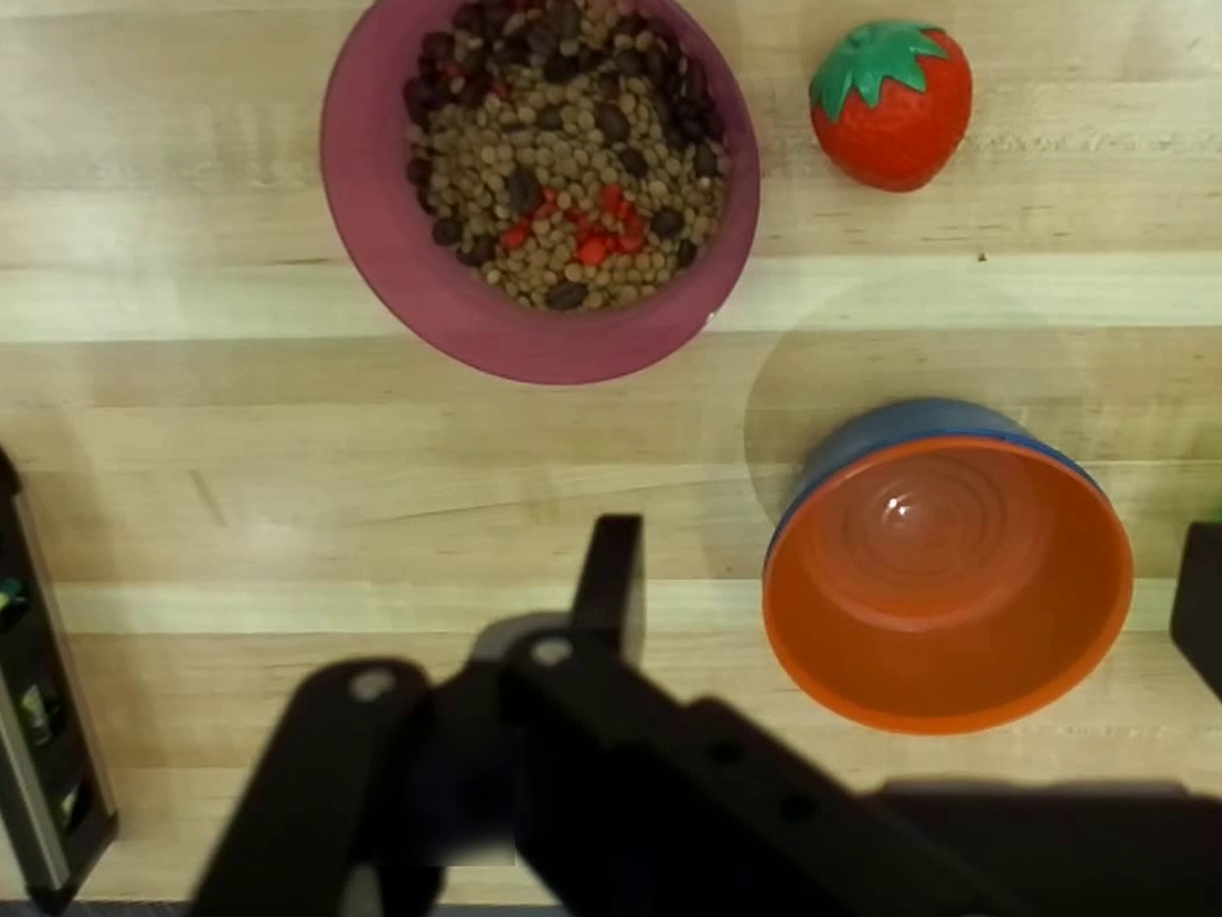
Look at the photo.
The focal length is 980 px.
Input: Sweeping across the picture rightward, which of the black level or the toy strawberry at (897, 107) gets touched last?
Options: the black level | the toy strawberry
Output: the toy strawberry
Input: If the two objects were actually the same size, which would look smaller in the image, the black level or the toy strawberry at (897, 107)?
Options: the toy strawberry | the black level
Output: the black level
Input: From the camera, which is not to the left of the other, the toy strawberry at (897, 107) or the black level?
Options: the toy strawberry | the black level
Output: the toy strawberry
